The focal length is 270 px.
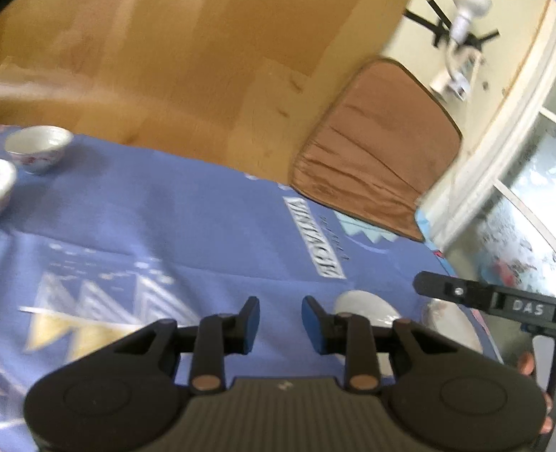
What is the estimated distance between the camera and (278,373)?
18.2 cm

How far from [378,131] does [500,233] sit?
1.438 feet

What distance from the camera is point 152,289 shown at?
189 millimetres

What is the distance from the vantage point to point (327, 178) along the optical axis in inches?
20.42

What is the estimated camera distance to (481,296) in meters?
0.135

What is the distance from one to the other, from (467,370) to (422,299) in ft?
1.109

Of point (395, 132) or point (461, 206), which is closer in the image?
point (395, 132)

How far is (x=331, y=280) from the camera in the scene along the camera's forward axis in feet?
0.983

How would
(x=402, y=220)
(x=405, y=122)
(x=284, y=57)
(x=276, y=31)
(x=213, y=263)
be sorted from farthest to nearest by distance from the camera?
1. (x=402, y=220)
2. (x=405, y=122)
3. (x=284, y=57)
4. (x=276, y=31)
5. (x=213, y=263)

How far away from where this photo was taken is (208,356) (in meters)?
0.070

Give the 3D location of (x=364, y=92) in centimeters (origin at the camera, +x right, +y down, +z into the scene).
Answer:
(15.5, -24.5, 42.5)

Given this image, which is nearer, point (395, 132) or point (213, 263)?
point (213, 263)

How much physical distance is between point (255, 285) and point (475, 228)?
677 millimetres

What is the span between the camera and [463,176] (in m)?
0.609

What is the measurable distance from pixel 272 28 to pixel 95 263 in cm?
40.5

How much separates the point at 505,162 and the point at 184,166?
0.779 meters

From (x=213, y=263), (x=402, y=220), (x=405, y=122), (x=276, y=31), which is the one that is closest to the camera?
(x=213, y=263)

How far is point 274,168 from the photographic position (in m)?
0.492

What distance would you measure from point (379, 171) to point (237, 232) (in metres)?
0.384

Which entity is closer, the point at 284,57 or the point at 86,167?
the point at 86,167

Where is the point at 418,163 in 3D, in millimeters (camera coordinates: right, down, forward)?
(324, -150, 550)

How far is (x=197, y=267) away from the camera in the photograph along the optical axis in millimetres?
232

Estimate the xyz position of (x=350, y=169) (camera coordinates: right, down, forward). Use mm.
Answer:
(148, -118, 526)
